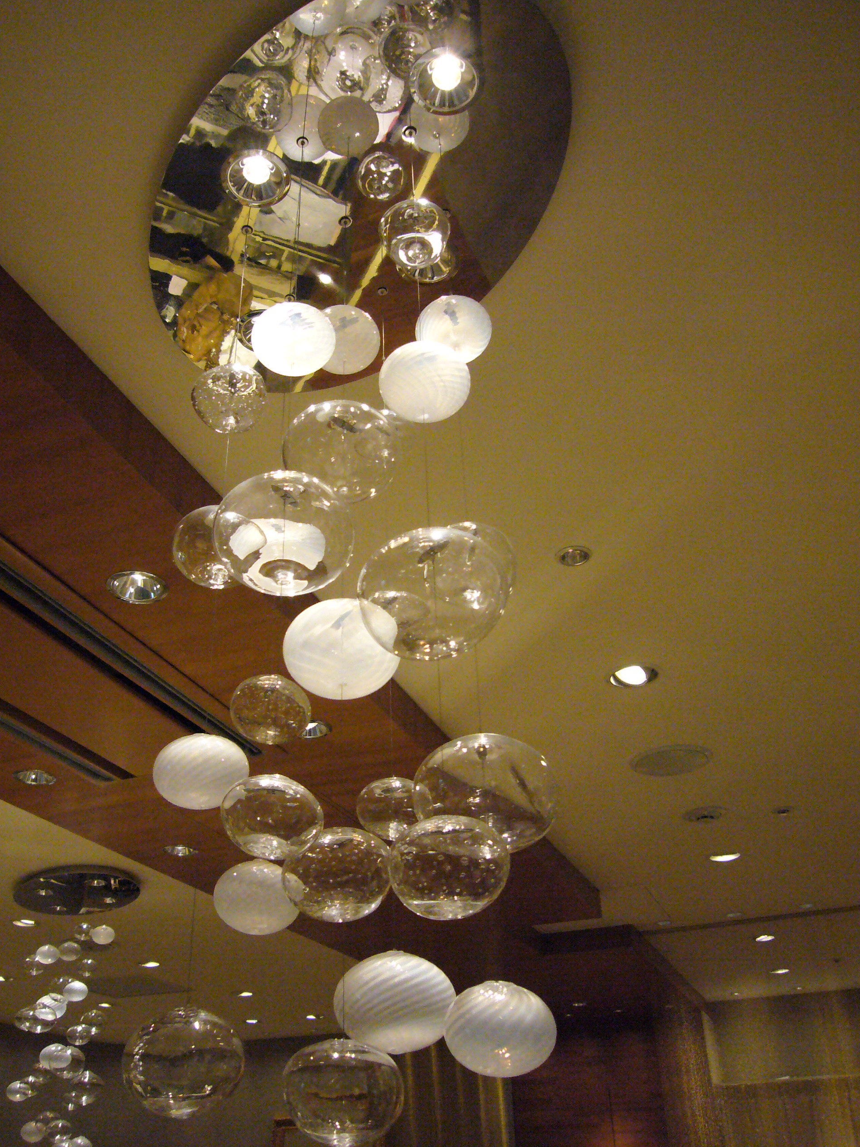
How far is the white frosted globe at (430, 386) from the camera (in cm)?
154.8
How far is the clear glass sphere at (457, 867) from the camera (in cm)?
115.6
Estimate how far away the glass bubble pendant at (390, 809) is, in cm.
157.7
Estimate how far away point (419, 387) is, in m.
1.49
